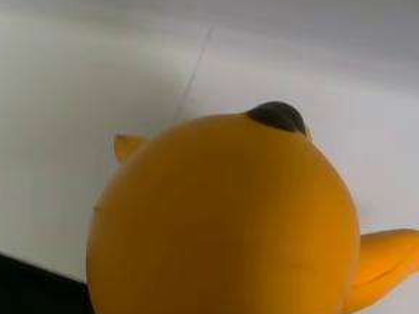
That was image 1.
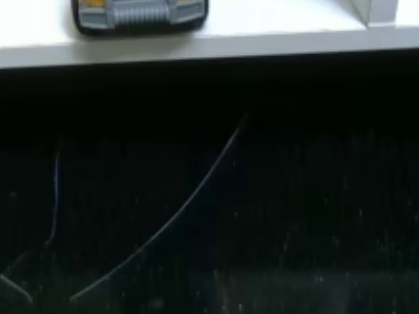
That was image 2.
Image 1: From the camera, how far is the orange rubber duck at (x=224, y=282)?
7.0 centimeters
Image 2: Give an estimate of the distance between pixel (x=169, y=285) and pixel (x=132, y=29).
12.0 centimeters
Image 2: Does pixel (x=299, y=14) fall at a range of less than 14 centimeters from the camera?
no
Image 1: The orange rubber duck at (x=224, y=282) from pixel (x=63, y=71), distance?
21.8 centimeters
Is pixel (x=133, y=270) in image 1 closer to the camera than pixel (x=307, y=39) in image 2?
yes
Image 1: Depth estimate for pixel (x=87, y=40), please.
26.9 centimeters
